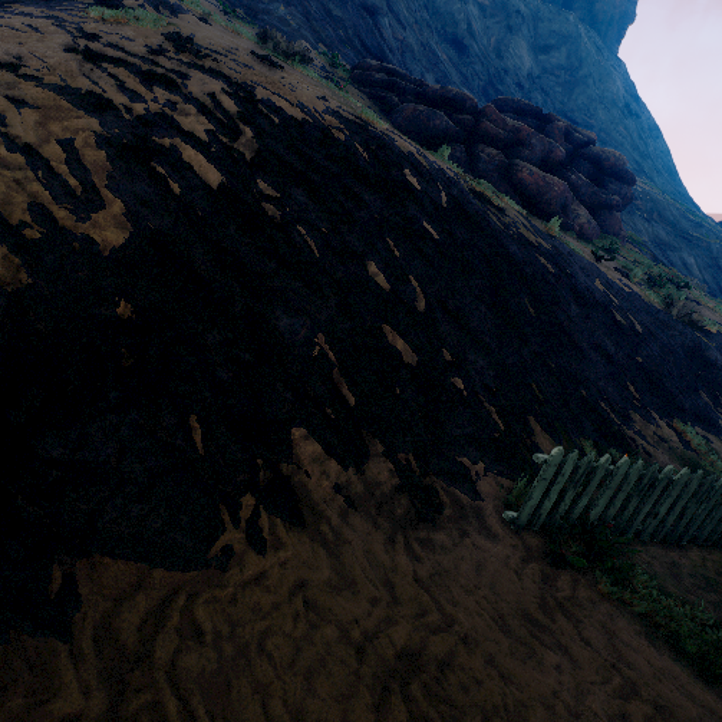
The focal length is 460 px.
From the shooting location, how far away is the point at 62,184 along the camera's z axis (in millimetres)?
3929

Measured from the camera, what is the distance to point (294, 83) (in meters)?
9.69

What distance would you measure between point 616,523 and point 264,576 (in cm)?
437

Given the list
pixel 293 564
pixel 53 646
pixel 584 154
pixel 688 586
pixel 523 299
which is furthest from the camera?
pixel 584 154

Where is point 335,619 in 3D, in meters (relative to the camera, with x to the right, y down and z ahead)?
(-0.18, 1.74, 2.95)

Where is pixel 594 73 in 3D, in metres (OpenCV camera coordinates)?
(25.40, -31.27, 55.36)

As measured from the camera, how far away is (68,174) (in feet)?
13.3

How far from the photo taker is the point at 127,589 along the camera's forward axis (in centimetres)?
250

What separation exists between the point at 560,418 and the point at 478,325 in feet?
6.68

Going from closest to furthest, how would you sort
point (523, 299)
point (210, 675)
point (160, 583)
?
point (210, 675) < point (160, 583) < point (523, 299)

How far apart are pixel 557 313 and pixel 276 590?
9.06 meters

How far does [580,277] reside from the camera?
40.7 ft

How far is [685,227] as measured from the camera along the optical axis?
37.0 metres

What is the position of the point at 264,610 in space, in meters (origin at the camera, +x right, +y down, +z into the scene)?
(-0.62, 1.61, 2.80)

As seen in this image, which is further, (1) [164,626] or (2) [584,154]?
(2) [584,154]

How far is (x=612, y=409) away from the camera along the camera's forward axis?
9.48 meters

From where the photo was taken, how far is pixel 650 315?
45.7 feet

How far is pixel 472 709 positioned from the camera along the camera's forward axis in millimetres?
2685

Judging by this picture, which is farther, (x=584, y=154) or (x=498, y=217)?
(x=584, y=154)

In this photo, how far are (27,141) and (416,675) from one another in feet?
17.5

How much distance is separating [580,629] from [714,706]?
0.95 metres

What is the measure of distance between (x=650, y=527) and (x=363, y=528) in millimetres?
3983

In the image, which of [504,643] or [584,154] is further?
[584,154]
